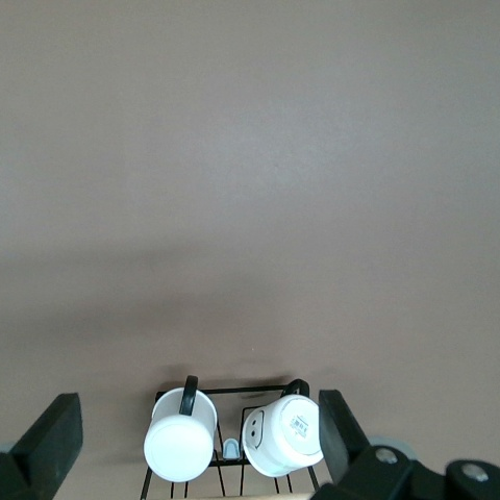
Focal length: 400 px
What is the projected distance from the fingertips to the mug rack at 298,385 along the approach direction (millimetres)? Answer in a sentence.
For the fingertips to be even with the mug rack at 298,385, the arm must advance 391 mm.
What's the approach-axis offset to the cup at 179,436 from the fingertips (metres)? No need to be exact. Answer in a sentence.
Depth-wise, along the approach, the cup at 179,436 lies in front of the fingers by 0.31 m.
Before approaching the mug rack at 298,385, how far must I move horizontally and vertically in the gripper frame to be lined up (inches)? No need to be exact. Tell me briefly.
It's 5 in to the right and 7 in down.
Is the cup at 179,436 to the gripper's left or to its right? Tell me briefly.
The cup at 179,436 is positioned to the gripper's left.
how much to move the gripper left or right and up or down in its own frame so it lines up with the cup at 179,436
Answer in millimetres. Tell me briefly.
Shift 45 mm to the left and 206 mm down.
